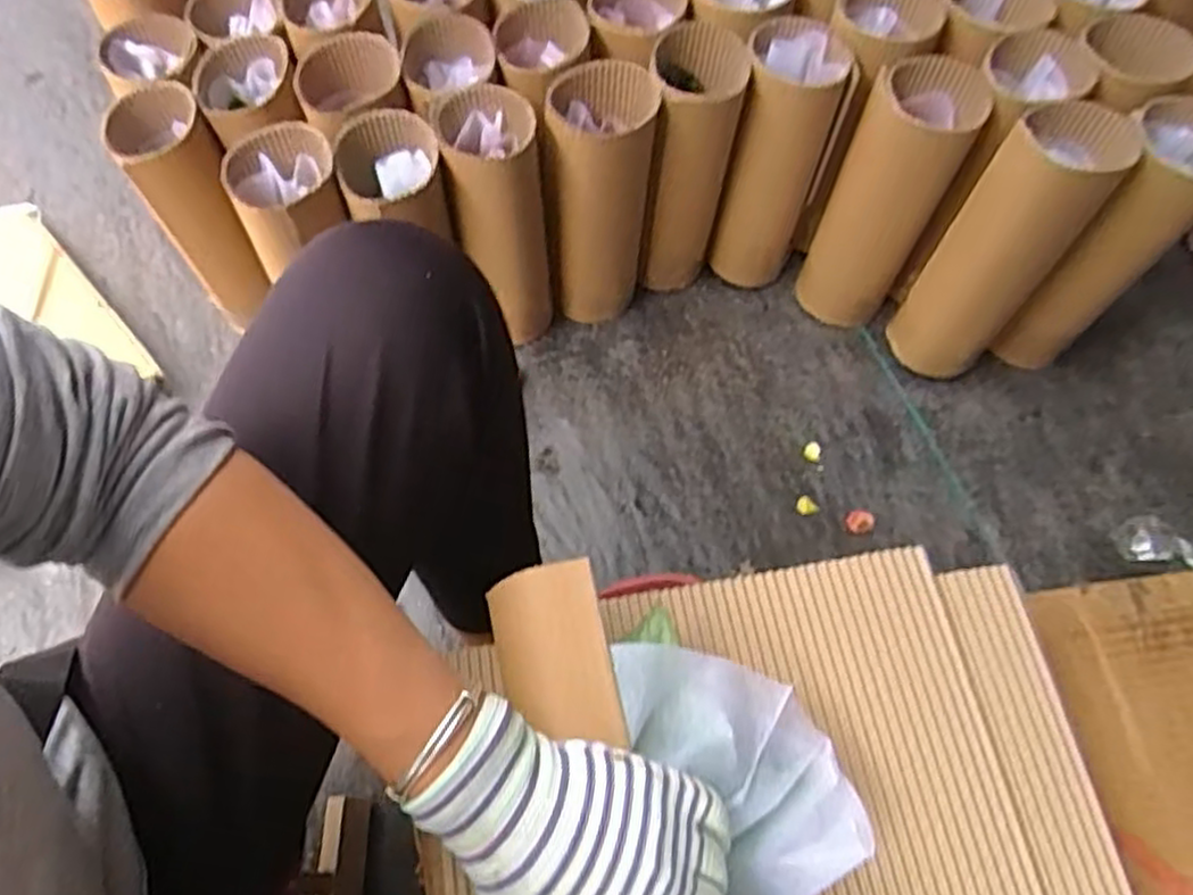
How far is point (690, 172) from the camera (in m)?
0.78
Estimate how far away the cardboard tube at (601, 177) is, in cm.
80.6
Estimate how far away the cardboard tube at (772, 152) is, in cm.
82.8
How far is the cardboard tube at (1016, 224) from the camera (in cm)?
74.9
